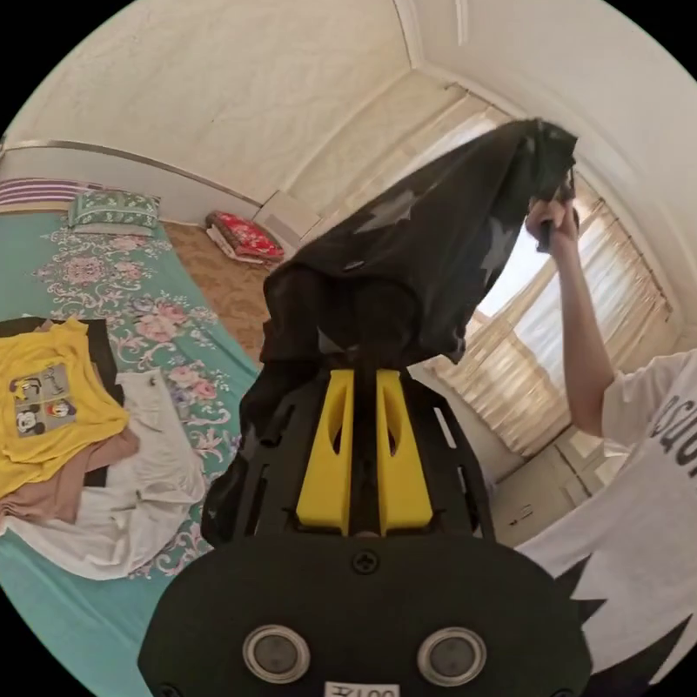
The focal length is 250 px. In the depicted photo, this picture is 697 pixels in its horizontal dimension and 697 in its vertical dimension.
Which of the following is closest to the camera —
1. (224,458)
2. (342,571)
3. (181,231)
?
(342,571)

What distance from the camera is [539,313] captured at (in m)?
1.671

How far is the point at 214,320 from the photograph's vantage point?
1046mm

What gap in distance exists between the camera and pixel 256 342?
3.842 feet

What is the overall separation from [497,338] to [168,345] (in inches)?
83.89

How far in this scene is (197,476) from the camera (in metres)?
0.492

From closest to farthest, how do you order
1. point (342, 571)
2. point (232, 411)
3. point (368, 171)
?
point (342, 571) → point (232, 411) → point (368, 171)

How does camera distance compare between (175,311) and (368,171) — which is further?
(368,171)

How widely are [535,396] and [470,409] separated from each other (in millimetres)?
637

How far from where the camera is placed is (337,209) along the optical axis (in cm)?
201.0

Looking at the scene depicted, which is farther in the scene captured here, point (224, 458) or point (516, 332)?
point (516, 332)

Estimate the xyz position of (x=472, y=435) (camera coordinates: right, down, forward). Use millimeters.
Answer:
(1162, 801, 2011)

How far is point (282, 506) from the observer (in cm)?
6.0

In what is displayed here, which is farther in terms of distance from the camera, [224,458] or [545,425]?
[545,425]

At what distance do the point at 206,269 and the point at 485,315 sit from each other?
6.721 feet

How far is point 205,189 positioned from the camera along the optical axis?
1528mm

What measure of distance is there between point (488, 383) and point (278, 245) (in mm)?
2186

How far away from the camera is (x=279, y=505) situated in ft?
0.198

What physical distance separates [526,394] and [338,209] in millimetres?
2348

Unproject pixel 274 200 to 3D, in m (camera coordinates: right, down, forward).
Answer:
(-0.734, -1.440, 2.121)

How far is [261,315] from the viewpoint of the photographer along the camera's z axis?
1.396 metres

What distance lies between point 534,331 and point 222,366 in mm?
2223

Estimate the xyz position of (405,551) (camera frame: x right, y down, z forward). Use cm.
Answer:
(1.2, 4.6, 4.3)
